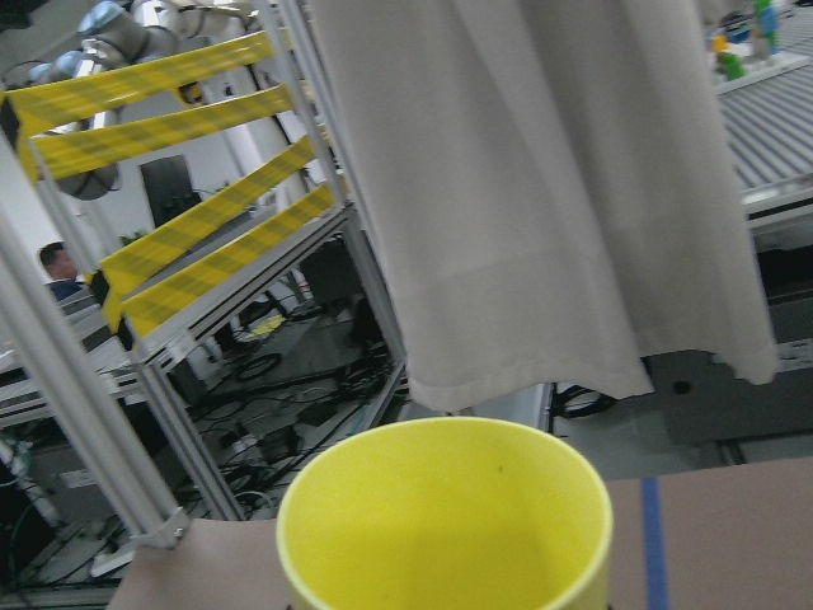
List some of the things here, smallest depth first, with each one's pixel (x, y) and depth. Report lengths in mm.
- metal frame: [48, 350]; 430 mm
- metal frame: [772, 207]; 800 mm
- white curtain: [549, 188]; 812 mm
- roller conveyor: [769, 123]; 1066 mm
- metal frame: [51, 198]; 1184 mm
- yellow striped tape: [65, 154]; 1256 mm
- yellow striped tape: [112, 306]; 1263 mm
- metal frame: [170, 412]; 1292 mm
- yellow striped tape: [137, 262]; 1371 mm
- yellow striped tape: [156, 304]; 1395 mm
- metal frame: [207, 314]; 1494 mm

